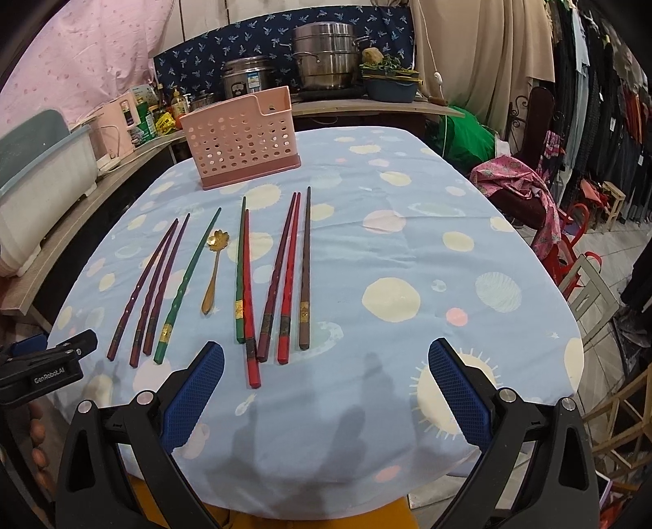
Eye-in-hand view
Q: Give the 3D distance separating the holder located at (241, 142) and the point at (460, 204).
(A) 34.5 centimetres
(B) 55.7 centimetres
A: A
Q: the depth at the holder located at (241, 142)?
(A) 76.3 centimetres
(B) 35.5 centimetres
(C) 163.8 centimetres
(D) 351.8 centimetres
A: B
Q: Tell me the distance from the viewpoint to the point at (191, 219).
(A) 58.6 centimetres
(B) 33.3 centimetres
(C) 10.8 centimetres
(D) 19.0 centimetres
A: B
Q: Distance from camera: which is greater, the point at (145, 443) or the point at (150, 238)?
(A) the point at (150, 238)
(B) the point at (145, 443)
A: A
